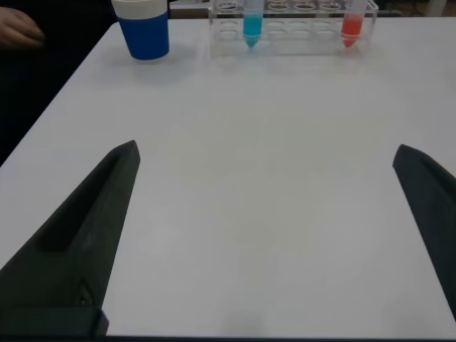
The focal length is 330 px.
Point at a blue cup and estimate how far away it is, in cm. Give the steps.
Location: (144, 34)
Endpoints: (120, 25), (167, 23)
Apparent span = sqrt((167 - 120)^2 + (25 - 23)^2) = 47 px
Actual span: about 6.3 cm
Distance from the camera = focal length * actual span / apparent span = 330 * 6.3 / 47 = 44.2 cm
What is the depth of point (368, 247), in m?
0.261
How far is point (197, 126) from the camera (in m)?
0.377
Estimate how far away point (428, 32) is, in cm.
56.5
